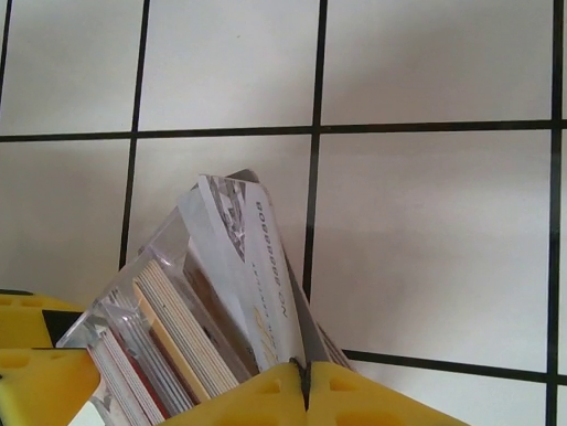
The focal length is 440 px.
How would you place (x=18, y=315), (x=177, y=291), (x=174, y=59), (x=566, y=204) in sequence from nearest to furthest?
1. (x=177, y=291)
2. (x=566, y=204)
3. (x=18, y=315)
4. (x=174, y=59)

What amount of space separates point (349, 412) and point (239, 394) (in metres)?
0.019

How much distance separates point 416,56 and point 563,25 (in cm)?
5.9

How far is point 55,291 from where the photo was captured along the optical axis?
240 mm

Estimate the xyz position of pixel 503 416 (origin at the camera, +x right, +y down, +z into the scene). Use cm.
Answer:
(8.7, 8.0, 16.5)

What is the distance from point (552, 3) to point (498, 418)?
0.170 meters

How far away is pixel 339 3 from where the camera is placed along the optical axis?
0.208 metres

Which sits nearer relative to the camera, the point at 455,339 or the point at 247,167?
the point at 455,339

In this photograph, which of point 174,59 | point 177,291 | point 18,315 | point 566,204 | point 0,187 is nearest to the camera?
point 177,291

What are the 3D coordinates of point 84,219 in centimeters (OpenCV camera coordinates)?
(-10.8, 0.3, 23.9)

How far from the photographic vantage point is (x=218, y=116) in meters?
0.221

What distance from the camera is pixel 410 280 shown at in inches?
7.17

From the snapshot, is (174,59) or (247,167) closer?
(247,167)

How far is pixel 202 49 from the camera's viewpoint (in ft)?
0.748

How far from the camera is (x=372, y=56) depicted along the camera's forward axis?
199 mm

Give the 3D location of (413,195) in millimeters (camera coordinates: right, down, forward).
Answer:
(56, -7, 186)

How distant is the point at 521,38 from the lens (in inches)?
7.09

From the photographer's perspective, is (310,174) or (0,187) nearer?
(310,174)

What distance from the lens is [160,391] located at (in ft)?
0.501

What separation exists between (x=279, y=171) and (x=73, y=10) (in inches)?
6.44

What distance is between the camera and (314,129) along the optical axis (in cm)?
20.4

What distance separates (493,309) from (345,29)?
0.461ft

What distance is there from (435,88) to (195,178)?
0.120m
